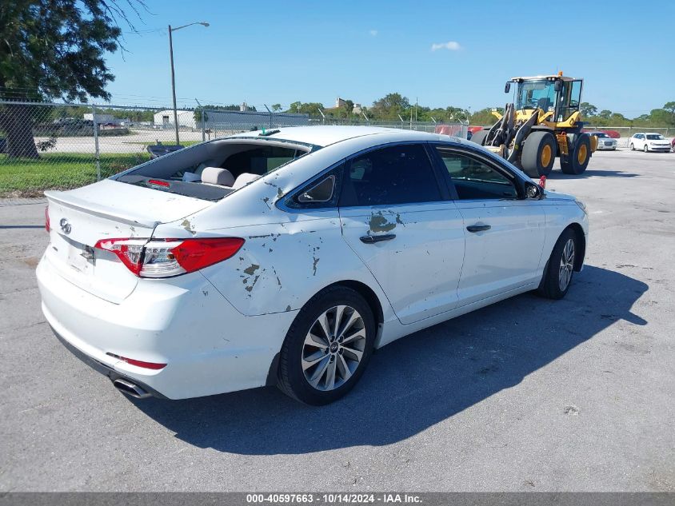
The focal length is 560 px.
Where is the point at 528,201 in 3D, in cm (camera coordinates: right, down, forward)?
(167, -45, 487)

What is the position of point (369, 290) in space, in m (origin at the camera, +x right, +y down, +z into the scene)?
(0.20, 0.24, 3.53)

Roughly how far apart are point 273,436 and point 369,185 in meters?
1.68

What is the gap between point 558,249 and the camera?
5311 mm

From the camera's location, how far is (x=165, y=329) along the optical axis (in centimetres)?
269

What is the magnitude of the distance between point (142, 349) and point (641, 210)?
11795mm

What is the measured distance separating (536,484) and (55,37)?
20152 millimetres

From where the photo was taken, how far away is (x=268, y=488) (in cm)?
269

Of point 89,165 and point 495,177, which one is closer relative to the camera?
point 495,177

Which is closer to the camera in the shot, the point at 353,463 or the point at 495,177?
the point at 353,463

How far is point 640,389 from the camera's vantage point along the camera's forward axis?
3.81 meters

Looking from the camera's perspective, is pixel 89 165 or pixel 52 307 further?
pixel 89 165

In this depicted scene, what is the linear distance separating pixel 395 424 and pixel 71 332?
75.5 inches

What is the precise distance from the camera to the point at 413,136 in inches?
161

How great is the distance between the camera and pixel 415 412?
342cm

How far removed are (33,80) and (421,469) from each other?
62.2ft

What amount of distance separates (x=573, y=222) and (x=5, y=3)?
16.9 metres

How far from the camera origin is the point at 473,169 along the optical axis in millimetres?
4921

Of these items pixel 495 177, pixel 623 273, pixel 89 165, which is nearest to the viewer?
pixel 495 177

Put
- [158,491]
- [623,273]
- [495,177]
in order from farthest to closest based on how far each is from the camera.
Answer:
[623,273]
[495,177]
[158,491]

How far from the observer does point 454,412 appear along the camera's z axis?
344 centimetres

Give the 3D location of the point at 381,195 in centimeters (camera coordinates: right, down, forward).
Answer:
(29, -38, 371)

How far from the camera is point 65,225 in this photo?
129 inches
